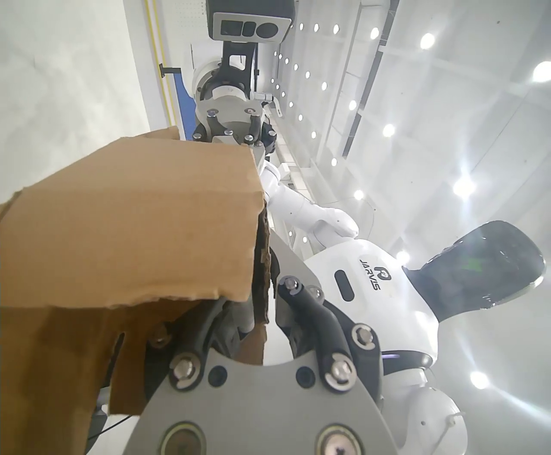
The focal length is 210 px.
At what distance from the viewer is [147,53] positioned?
2.01 m

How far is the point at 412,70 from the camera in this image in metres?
3.52

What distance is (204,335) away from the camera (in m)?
0.07

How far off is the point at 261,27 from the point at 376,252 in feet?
1.47

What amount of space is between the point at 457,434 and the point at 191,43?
702mm

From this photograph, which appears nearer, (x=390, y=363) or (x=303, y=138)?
(x=390, y=363)

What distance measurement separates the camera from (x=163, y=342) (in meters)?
0.07

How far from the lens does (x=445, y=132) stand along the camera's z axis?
3.20 metres

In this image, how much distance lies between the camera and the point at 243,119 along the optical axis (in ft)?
0.67

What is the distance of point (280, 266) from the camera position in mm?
99

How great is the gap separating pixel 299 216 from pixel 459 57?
4.49 meters

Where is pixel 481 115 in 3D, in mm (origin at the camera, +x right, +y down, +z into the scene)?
(3164, -1682, 2693)

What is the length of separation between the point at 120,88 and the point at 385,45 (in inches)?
224.62

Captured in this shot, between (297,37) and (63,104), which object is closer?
(63,104)

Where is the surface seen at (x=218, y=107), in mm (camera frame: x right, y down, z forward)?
(-47, -126, 208)

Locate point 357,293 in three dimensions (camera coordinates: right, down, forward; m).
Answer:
(0.182, 0.119, 0.392)

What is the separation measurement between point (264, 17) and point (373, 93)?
5705 mm

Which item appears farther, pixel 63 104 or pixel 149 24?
pixel 149 24

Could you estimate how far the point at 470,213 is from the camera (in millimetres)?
3007

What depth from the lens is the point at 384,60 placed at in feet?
13.08

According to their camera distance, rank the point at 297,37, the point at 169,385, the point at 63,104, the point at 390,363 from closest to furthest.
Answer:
the point at 169,385
the point at 63,104
the point at 390,363
the point at 297,37

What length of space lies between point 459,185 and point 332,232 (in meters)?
3.93

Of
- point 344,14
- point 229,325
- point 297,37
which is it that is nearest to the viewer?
point 229,325
